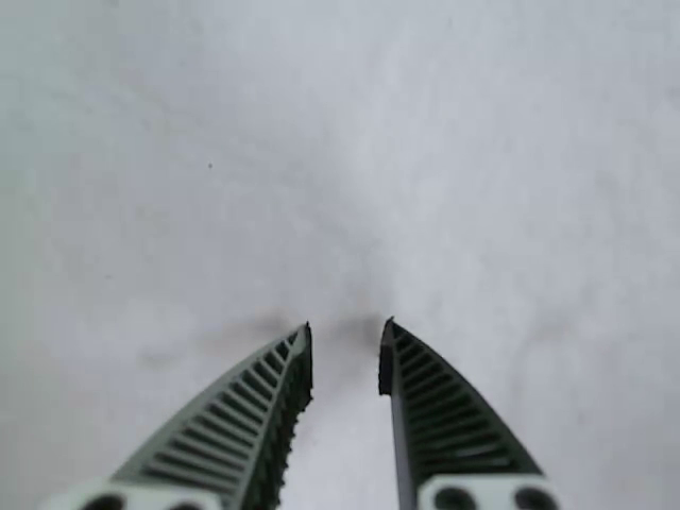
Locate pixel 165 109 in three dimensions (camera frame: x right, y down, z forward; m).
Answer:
(-0.044, -0.037, 0.121)

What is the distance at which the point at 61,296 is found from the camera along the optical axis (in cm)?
12.7

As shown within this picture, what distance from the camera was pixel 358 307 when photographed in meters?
0.13

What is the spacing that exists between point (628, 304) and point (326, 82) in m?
0.10

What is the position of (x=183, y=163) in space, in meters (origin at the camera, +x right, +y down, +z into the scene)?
(-0.040, -0.024, 0.123)

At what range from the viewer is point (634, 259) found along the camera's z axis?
0.13 m

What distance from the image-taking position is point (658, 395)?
0.13m

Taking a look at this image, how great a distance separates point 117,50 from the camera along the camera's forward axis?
0.390 ft

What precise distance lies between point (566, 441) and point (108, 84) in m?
0.15

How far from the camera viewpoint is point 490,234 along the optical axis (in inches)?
4.96

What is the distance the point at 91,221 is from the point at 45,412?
55mm

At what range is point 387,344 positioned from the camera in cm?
11.5

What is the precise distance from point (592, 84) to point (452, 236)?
5.1 cm

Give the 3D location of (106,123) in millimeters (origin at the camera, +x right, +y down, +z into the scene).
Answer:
(-59, -34, 121)

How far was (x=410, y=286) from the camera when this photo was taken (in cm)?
12.8

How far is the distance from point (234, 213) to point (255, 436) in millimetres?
59

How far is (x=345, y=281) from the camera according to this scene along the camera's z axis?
5.02 inches

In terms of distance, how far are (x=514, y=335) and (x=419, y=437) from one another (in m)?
0.06
